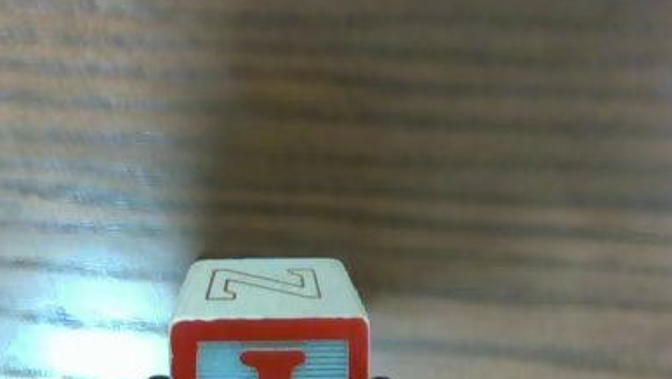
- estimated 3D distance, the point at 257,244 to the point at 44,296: 45 mm
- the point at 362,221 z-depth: 112 mm
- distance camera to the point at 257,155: 108 mm
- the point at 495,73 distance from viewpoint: 110 mm
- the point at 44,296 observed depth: 108 mm
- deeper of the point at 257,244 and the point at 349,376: The point at 257,244
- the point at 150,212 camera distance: 107 mm
